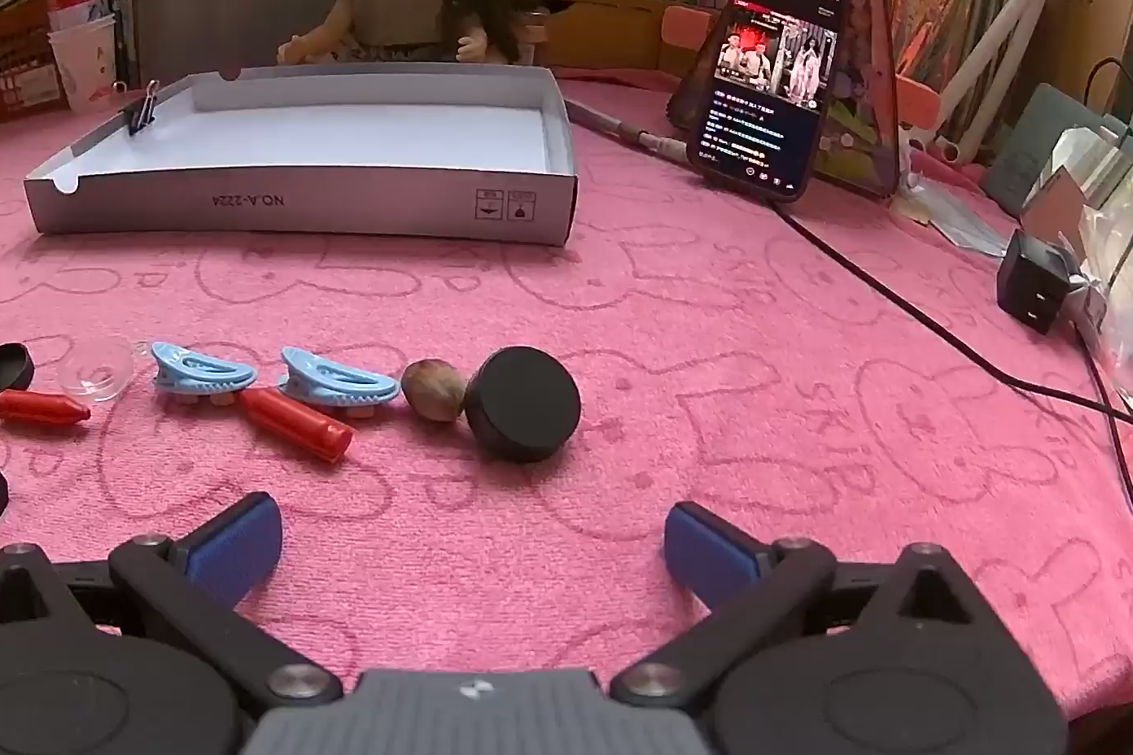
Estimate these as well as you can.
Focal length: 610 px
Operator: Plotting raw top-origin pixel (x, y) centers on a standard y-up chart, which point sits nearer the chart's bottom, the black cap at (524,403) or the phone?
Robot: the phone
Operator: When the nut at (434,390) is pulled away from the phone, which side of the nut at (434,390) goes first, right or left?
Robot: left
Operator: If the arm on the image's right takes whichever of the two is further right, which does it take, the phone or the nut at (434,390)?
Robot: the phone
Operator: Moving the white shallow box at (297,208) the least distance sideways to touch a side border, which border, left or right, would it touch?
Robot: left
